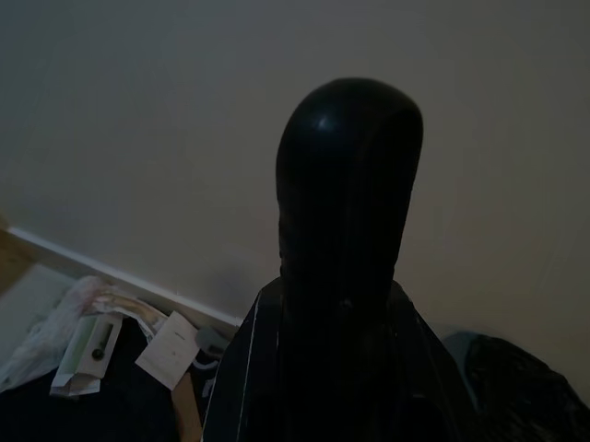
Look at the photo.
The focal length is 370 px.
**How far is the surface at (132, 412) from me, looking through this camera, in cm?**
The depth is 48.8 cm.

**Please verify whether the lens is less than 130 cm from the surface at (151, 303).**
yes

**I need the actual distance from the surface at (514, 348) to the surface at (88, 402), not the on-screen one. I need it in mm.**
That's roughly 516 mm.

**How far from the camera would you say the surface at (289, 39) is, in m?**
The depth is 0.261 m.

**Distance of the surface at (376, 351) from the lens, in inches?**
About 2.7 in.

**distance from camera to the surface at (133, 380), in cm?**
The camera is 51.7 cm from the surface at (133, 380).

